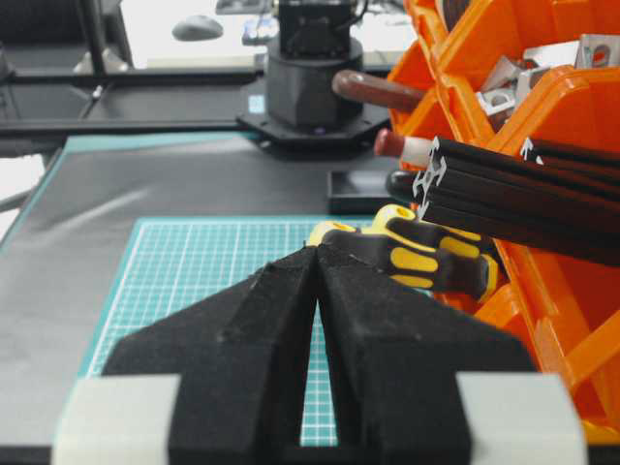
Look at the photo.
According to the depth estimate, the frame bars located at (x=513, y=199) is 19.0 centimetres from the camera.
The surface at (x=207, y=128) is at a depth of 77.3 centimetres.
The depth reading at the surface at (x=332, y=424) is 43.6 centimetres.
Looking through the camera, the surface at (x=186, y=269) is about 57.2 centimetres away.
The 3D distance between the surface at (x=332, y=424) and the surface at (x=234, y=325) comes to 36.8 centimetres.
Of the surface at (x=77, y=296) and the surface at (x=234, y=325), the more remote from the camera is the surface at (x=77, y=296).
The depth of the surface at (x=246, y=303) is 10.2 centimetres.
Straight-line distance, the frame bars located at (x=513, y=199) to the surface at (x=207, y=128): 62.4 centimetres.
